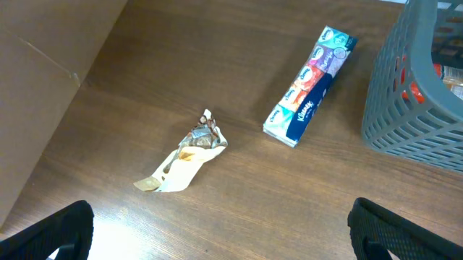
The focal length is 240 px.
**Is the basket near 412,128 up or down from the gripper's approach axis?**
down

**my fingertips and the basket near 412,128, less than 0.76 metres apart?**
yes

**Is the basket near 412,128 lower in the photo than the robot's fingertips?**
no

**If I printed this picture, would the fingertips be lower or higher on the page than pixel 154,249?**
higher

